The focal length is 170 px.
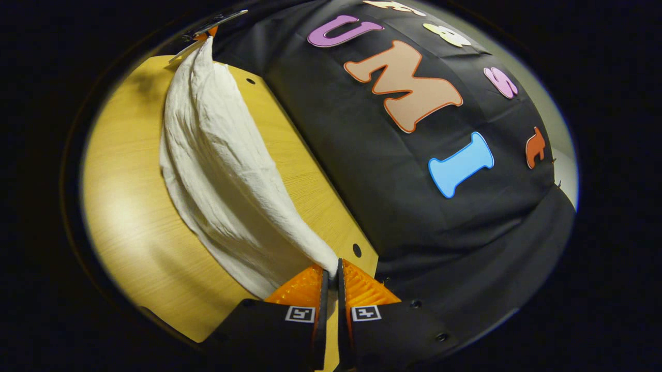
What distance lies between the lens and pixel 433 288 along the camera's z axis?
532mm

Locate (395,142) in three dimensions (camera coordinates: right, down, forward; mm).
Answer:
(209, -179, 499)

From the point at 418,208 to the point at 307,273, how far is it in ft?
1.782

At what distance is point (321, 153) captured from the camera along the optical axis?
0.612 meters

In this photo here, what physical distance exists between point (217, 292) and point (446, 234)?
75.5 centimetres

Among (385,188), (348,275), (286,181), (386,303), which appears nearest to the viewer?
(386,303)

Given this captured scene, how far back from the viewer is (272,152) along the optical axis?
0.424m

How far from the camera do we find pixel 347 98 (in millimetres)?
511

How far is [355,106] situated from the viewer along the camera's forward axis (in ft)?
1.678

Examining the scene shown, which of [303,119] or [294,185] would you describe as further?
[303,119]

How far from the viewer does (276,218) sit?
4.52 inches

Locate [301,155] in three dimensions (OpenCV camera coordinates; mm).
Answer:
(-104, -137, 555)

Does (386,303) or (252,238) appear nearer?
(386,303)

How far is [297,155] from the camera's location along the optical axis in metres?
0.533

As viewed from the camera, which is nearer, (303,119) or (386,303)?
(386,303)

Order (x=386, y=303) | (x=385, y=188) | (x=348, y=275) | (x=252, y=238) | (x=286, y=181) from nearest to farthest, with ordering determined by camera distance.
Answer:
(x=386, y=303) < (x=348, y=275) < (x=252, y=238) < (x=286, y=181) < (x=385, y=188)

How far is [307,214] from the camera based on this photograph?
1.362 ft

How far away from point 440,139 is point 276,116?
1.928ft

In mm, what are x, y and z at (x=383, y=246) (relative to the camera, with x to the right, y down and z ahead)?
(219, 270, 644)

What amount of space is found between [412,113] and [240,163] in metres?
0.539

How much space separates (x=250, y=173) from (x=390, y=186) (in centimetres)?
50.9

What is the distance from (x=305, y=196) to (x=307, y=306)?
39.6 centimetres

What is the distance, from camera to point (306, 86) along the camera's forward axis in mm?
522
